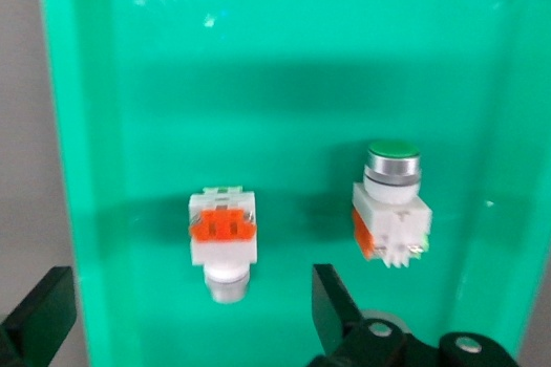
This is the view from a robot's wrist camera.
Looking through the gripper camera, what's the vertical distance between the gripper's aim line and the green tray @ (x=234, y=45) (meters)? No need to be exact. Just the number. Positive means down.
-0.11

How far sideways must you move the gripper to be aligned with the green tray (meters)? No need to be exact. Just the number. Use signs: + is right.
+0.02

What's the approach distance from the fingertips to the green tray (meters)? No need to be exact. Just the number.
0.06

